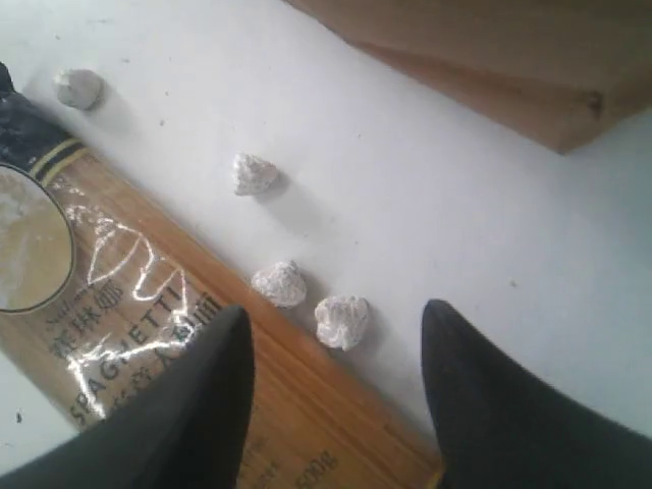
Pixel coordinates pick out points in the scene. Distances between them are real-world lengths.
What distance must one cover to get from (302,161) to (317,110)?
0.023m

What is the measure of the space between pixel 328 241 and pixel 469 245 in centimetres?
5.5

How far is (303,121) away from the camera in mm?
215

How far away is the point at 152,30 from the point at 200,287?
129mm

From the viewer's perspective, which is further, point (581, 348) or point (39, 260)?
point (39, 260)

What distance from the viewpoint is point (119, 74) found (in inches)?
9.47

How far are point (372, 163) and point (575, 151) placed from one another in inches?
2.94

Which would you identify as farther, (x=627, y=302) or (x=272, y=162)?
(x=272, y=162)

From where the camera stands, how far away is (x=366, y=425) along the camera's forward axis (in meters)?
0.178

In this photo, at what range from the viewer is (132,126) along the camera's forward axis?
9.20 inches

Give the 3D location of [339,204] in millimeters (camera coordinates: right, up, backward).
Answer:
(6, 8, -205)

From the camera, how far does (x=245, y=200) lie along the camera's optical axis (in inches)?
8.48

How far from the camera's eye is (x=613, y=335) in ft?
0.558

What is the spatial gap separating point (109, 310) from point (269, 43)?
0.132 metres

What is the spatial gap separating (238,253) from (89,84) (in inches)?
4.38

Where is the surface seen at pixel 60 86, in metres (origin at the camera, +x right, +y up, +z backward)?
(-0.123, 0.064, -0.236)

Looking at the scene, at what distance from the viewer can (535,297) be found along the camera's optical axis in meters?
0.180

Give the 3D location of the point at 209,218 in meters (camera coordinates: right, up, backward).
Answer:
(-0.050, 0.002, -0.217)

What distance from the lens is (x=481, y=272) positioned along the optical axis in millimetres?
186

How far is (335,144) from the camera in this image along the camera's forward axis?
210 mm
